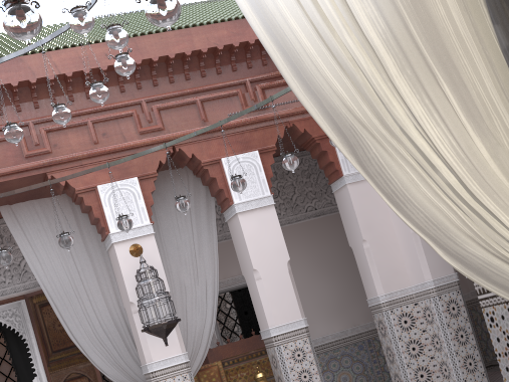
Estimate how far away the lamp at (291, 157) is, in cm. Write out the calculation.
Endpoints: (276, 93), (293, 173)
True size ≈ 37.3 cm
Size in the image = √((293 − 276)² + (173 − 93)²) = 82 px
Focal length ≈ 890 px
Depth = focal length × true size ÷ size in the image = 890 × 37.3 ÷ 82 = 404.8 cm
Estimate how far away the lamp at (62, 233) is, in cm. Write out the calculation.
Endpoints: (51, 178), (64, 249)
True size ≈ 36.3 cm
Size in the image = √((64 − 51)² + (249 − 178)²) = 72 px
Depth = focal length × true size ÷ size in the image = 890 × 36.3 ÷ 72 = 448.7 cm
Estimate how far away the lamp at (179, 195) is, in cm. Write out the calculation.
Endpoints: (168, 148), (181, 213)
True size ≈ 32.7 cm
Size in the image = √((181 − 168)² + (213 − 148)²) = 66 px
Depth = focal length × true size ÷ size in the image = 890 × 32.7 ÷ 66 = 441.0 cm
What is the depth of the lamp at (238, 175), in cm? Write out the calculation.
Endpoints: (222, 126), (233, 192)
True size ≈ 32.4 cm
Size in the image = √((233 − 222)² + (192 − 126)²) = 67 px
Depth = focal length × true size ÷ size in the image = 890 × 32.4 ÷ 67 = 430.4 cm
